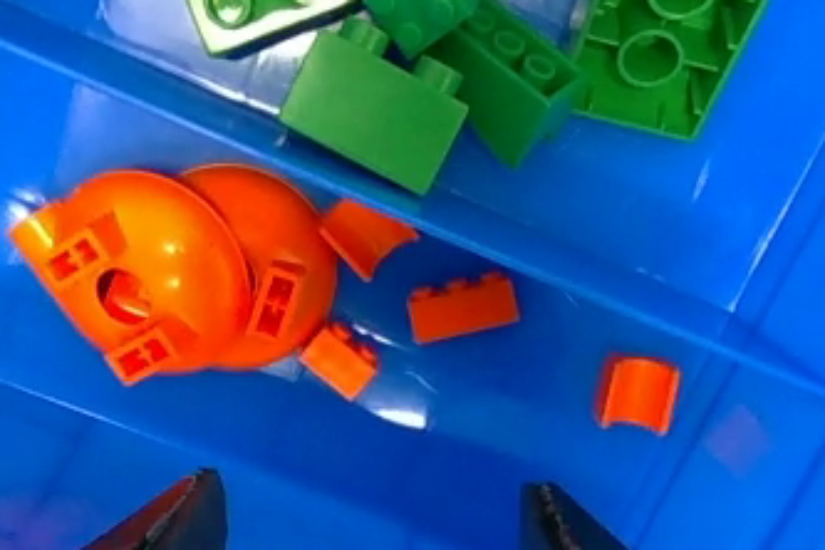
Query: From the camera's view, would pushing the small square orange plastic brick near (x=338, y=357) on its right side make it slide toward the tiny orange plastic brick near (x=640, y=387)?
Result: no
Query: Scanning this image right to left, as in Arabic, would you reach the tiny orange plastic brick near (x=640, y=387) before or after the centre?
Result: before
